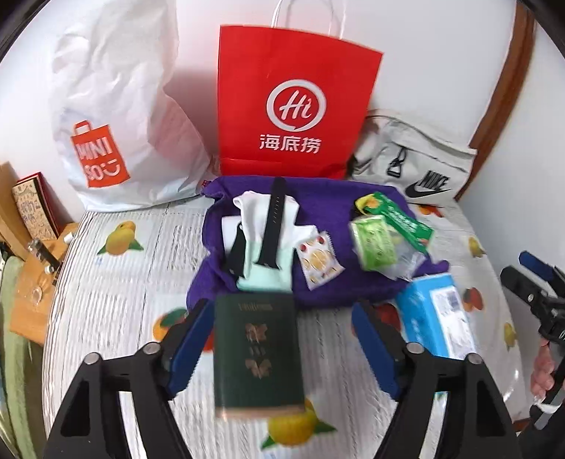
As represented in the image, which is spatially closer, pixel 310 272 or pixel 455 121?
pixel 310 272

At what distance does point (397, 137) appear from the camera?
36.0 centimetres

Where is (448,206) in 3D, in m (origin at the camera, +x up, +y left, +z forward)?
(0.069, -0.450, 0.498)

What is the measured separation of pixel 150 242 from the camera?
29.3 cm

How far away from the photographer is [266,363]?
16.9 centimetres

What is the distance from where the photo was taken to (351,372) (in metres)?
0.224

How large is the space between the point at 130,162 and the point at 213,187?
129 mm

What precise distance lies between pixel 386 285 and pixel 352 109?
26.2 centimetres

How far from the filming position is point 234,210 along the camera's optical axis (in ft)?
1.070

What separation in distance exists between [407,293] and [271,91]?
1.093 feet

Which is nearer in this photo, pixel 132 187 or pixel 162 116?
pixel 162 116

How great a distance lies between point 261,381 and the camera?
0.518 feet

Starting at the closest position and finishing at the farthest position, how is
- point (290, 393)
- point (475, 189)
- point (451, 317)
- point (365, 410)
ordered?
1. point (290, 393)
2. point (365, 410)
3. point (451, 317)
4. point (475, 189)

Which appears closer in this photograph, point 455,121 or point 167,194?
point 167,194

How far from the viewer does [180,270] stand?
0.903 ft

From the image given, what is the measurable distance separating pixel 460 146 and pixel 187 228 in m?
0.590

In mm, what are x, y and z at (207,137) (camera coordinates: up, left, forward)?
(180, 144, 399)

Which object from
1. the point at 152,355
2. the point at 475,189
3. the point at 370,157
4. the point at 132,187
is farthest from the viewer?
the point at 475,189

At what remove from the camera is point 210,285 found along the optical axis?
231mm

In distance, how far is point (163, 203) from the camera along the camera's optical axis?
0.344 metres

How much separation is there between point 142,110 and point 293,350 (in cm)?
29.4

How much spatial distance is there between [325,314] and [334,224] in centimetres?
15.3

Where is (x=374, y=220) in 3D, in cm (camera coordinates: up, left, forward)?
(1.5, -13.2, 30.8)
